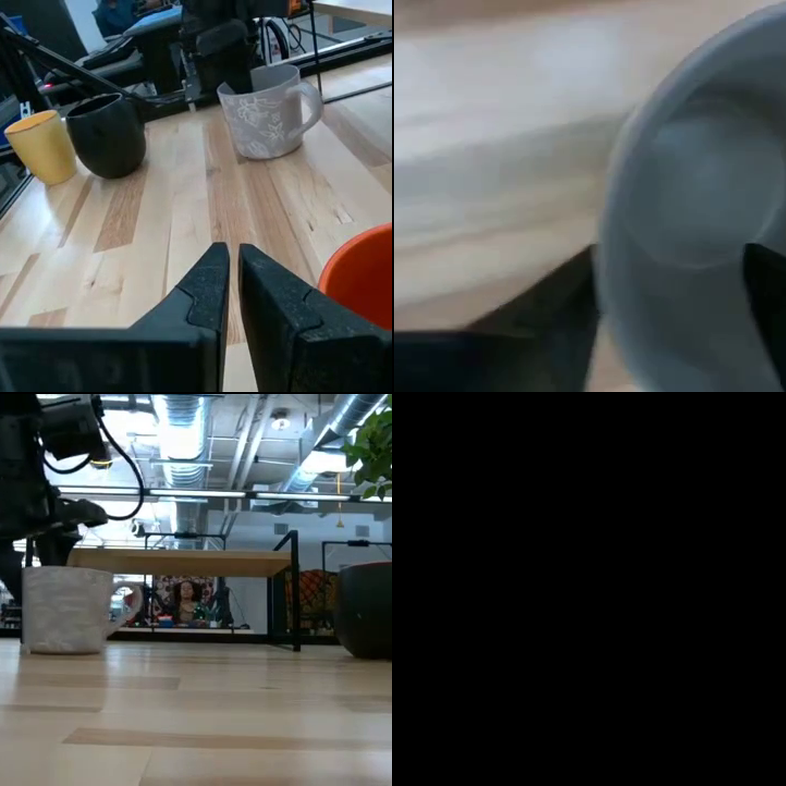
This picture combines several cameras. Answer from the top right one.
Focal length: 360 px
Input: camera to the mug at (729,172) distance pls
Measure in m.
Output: Around 0.129 metres
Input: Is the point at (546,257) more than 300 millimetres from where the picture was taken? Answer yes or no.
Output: No
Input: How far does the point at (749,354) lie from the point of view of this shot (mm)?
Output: Around 102 millimetres
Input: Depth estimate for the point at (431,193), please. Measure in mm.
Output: Around 169 millimetres
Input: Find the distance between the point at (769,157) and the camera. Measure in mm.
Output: Around 127 millimetres
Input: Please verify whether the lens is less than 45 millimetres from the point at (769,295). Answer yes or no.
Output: No
